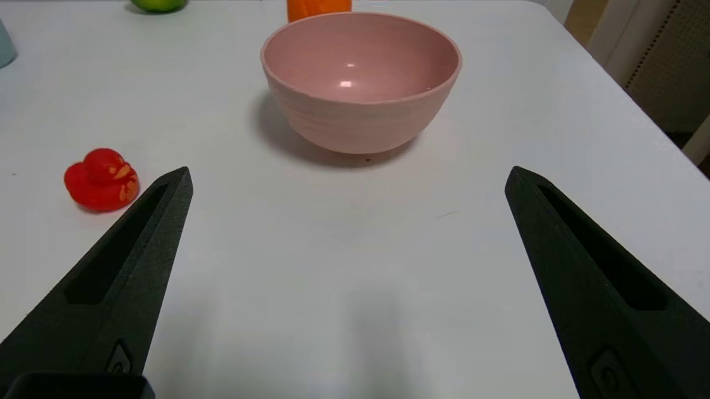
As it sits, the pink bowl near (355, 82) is 74 mm tall.
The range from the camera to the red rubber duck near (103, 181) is 284 mm.
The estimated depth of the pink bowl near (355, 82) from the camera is 389 mm.
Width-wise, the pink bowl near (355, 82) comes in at 128 mm.
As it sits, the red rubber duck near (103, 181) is 39 mm tall.
